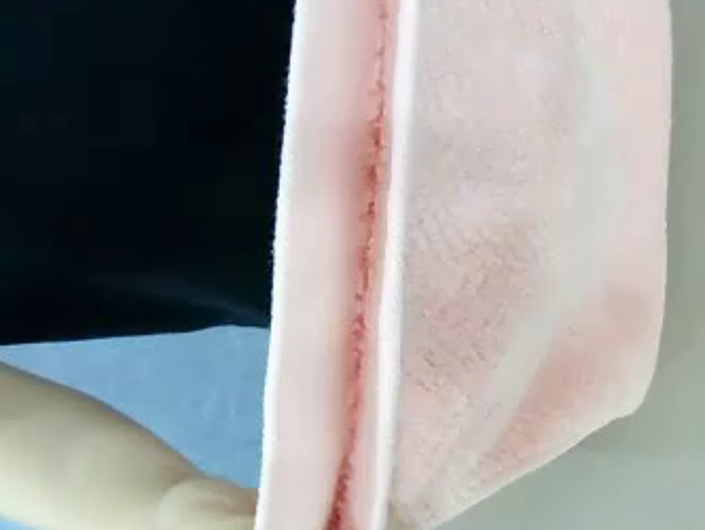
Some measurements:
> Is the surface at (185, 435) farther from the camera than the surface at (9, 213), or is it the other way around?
the surface at (185, 435)
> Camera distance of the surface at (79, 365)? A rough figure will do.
about 2265 mm
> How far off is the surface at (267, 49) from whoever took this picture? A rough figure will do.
about 653 mm
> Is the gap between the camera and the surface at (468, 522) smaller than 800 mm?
yes
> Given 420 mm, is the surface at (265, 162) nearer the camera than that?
no
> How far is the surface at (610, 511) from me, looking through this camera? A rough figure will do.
about 585 mm
